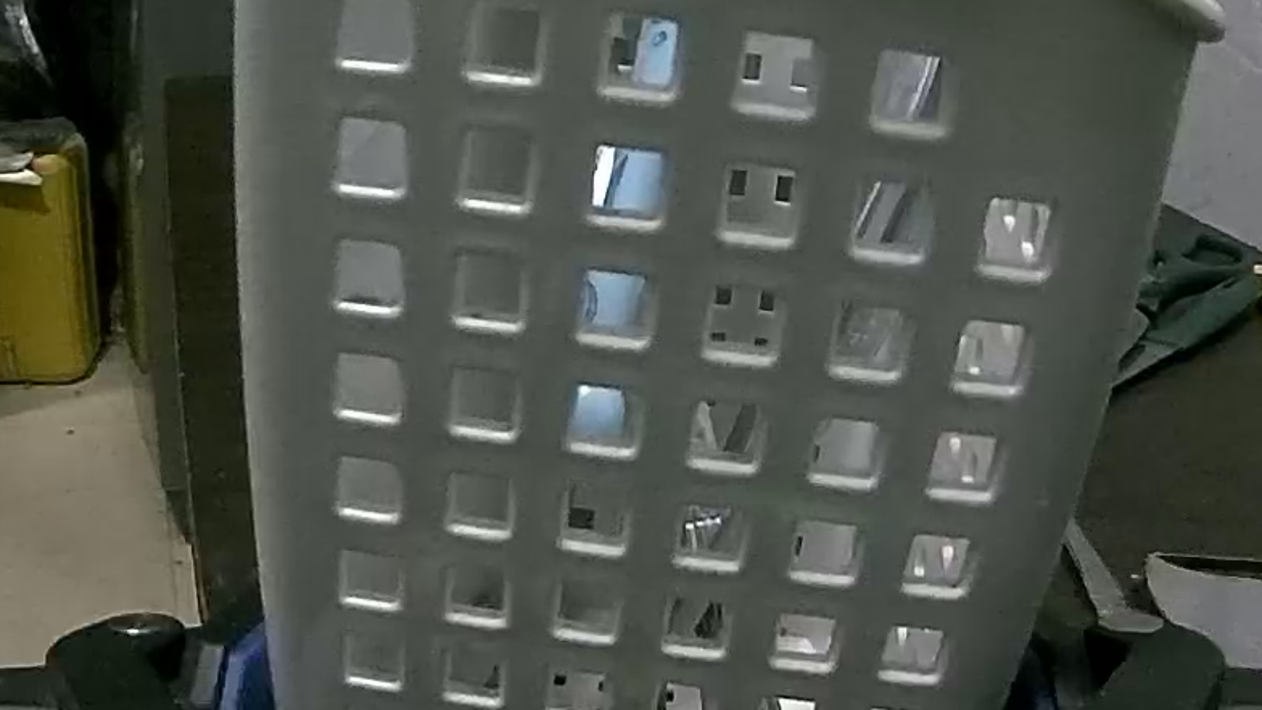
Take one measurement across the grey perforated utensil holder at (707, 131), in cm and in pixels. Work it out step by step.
True span: about 6.8 cm
Opposite edges: (239, 177), (1156, 196)
Apparent span = sqrt((1156 - 239)^2 + (196 - 177)^2) = 917 px
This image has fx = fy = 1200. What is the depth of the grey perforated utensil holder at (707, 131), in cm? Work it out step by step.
Depth = focal length * true span / apparent span = 1200 * 6.8 / 917 = 8.9 cm
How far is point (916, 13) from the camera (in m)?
0.078
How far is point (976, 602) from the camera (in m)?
0.096
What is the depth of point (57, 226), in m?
1.634
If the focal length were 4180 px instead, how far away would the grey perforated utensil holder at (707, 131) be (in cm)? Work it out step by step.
Depth = focal length * true span / apparent span = 4180 * 6.8 / 917 = 31.0 cm
